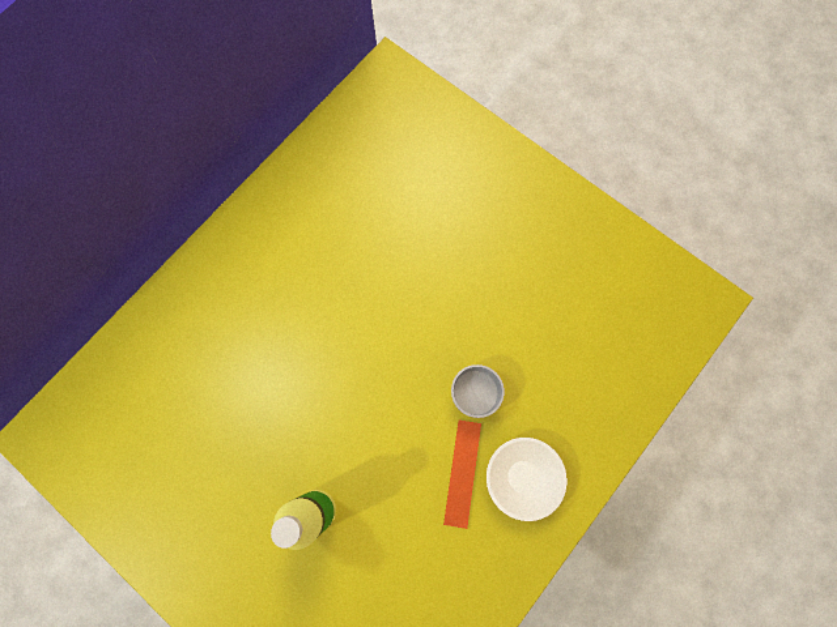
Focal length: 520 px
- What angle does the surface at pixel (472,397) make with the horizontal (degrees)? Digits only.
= 0
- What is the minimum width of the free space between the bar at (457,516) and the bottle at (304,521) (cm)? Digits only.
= 14.4
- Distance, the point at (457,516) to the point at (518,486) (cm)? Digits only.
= 9.1
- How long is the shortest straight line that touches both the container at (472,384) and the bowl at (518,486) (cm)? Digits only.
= 4.1
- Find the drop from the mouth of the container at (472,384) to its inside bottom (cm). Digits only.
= 3.0
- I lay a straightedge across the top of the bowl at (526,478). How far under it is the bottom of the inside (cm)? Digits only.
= 2.3
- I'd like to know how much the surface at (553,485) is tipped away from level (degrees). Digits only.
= 40
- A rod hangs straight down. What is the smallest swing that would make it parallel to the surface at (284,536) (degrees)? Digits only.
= 90
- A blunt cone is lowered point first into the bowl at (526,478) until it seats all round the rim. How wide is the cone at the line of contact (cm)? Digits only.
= 9.5
